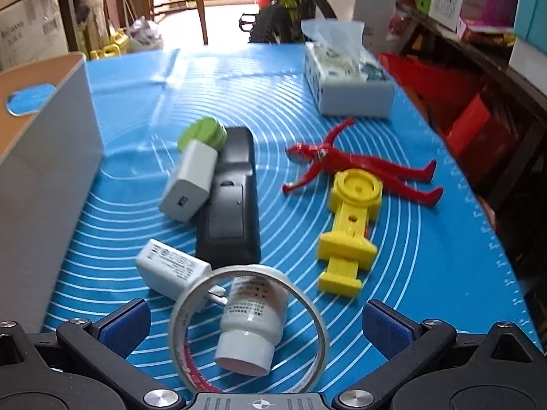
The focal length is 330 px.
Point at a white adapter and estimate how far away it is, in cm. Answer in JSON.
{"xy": [190, 181], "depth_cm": 23.7}
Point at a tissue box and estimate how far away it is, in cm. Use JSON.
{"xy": [345, 82], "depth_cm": 33.9}
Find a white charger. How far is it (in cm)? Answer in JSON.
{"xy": [172, 268], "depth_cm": 19.8}
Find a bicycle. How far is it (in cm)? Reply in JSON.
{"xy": [289, 0], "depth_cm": 82.8}
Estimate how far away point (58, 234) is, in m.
0.22
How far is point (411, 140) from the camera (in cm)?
34.6
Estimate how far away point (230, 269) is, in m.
0.17
